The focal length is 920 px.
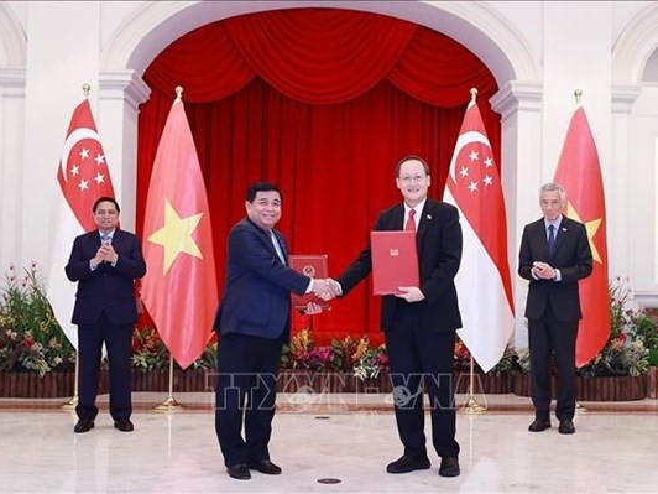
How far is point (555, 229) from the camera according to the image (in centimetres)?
550

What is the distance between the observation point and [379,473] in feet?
13.9

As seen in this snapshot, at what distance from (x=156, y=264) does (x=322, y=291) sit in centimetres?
241

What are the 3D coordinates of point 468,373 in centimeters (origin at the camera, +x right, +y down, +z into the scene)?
(111, 100, 726)

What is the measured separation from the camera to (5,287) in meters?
7.44

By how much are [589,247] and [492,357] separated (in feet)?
4.22

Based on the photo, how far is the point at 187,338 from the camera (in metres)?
6.27

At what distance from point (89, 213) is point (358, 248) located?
3.56m

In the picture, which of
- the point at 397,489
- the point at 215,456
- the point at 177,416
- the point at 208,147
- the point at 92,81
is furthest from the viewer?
the point at 208,147

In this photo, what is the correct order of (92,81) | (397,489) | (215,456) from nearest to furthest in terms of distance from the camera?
(397,489) → (215,456) → (92,81)

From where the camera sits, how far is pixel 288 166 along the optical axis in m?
9.31

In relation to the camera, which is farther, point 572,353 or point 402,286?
point 572,353

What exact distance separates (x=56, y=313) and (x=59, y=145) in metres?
1.64

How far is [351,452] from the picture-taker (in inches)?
188

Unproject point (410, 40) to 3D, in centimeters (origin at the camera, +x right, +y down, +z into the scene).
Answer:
(75, -191, 849)

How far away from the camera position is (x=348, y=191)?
30.6ft

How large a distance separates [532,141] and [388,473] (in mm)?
4137

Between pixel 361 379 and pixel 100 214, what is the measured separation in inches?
110

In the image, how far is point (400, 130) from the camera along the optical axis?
9.26m

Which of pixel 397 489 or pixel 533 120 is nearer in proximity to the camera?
pixel 397 489

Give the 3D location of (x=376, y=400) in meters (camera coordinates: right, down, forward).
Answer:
(0.36, 1.15, 6.87)

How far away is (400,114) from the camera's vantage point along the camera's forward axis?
9269mm

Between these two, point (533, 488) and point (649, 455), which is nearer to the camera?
point (533, 488)
